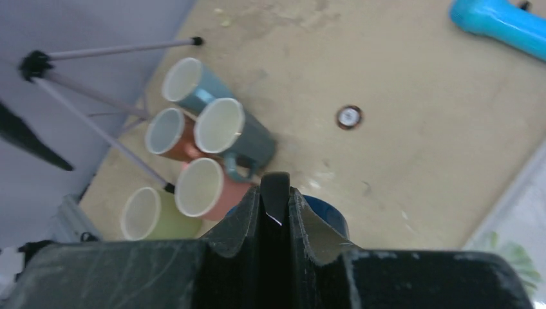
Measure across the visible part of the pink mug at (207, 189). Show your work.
Physical size ≈ 7.6 cm
Endpoints: (191, 216), (221, 168)
Apparent size = sqrt((221 - 191)^2 + (216 - 168)^2) = 57 px
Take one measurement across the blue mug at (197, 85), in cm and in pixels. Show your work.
Physical size ≈ 7.6 cm
Endpoints: (179, 106), (211, 72)
Apparent size = sqrt((211 - 179)^2 + (106 - 72)^2) = 47 px
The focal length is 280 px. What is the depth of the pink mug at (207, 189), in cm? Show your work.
Depth = focal length * physical size / apparent size = 280 * 7.6 / 57 = 37.3 cm
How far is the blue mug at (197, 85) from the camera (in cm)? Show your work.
Depth = focal length * physical size / apparent size = 280 * 7.6 / 47 = 45.3 cm
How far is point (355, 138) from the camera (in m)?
0.398
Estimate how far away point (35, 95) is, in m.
0.613
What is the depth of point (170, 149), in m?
0.432
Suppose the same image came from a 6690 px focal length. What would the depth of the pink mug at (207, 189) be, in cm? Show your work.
Depth = focal length * physical size / apparent size = 6690 * 7.6 / 57 = 892.0 cm
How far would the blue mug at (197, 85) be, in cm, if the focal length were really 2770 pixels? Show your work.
Depth = focal length * physical size / apparent size = 2770 * 7.6 / 47 = 447.9 cm
